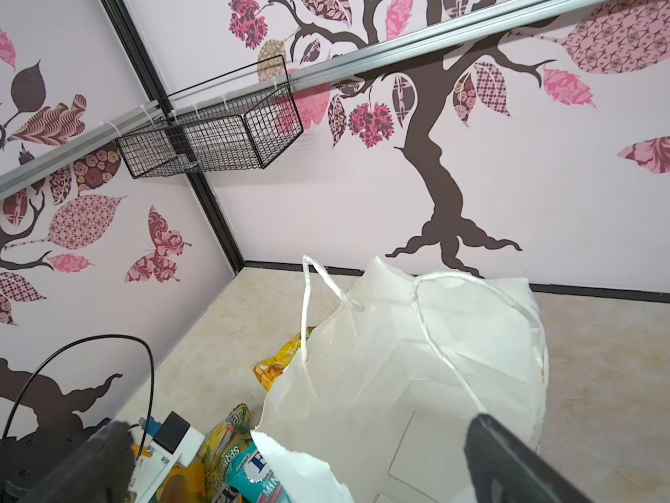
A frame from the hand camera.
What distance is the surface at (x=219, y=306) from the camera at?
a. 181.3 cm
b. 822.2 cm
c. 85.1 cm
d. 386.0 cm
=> c.
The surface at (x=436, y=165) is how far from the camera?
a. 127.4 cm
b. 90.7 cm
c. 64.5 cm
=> c.
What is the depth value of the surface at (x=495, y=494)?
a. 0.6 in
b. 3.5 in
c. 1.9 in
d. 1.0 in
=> b.
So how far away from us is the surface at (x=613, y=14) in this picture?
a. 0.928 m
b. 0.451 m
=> b.
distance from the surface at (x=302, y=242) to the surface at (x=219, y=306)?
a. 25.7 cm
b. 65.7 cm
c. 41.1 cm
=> a.
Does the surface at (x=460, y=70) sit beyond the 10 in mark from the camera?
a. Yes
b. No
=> a.
